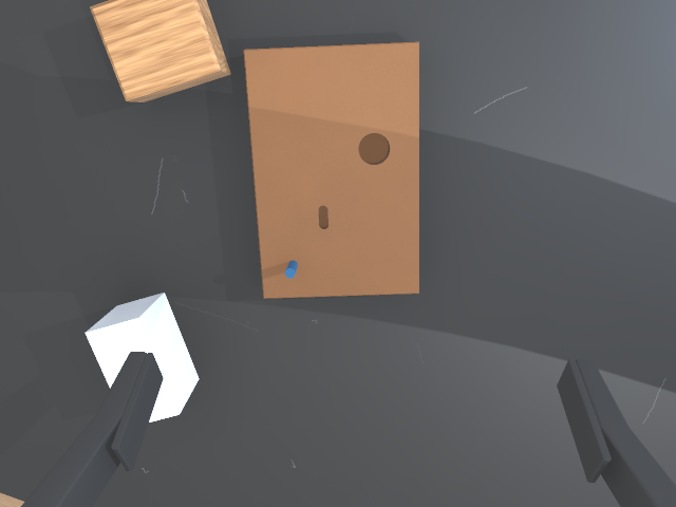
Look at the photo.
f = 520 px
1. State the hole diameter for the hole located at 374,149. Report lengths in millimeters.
13 millimetres.
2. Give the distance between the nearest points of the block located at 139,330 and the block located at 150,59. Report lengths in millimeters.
88 millimetres.
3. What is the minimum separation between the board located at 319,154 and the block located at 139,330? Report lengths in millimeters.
49 millimetres.
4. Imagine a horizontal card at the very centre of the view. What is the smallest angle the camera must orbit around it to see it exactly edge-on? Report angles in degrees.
75°.
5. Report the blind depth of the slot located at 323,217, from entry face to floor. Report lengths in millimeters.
5 millimetres.
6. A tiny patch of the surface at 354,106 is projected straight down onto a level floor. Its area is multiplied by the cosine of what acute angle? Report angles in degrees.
0°.
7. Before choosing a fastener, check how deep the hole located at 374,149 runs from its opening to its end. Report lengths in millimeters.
10 millimetres.
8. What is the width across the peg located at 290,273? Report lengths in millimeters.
4 millimetres.
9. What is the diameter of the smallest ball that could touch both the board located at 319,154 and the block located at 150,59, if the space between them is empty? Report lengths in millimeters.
9 millimetres.
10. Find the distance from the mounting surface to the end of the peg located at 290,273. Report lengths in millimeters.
12 millimetres.
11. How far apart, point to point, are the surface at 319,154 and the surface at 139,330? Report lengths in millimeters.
107 millimetres.
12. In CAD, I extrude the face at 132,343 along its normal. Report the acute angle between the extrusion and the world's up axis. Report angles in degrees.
0°.
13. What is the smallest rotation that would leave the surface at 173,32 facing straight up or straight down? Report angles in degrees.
0°.
